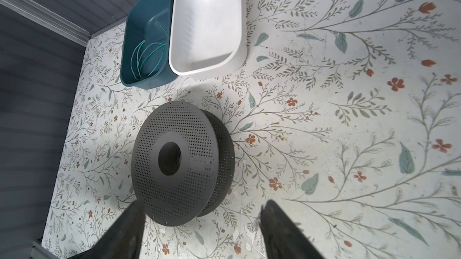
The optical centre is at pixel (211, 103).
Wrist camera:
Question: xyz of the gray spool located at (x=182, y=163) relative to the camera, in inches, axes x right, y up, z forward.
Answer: (-1.4, -3.8, 12.7)

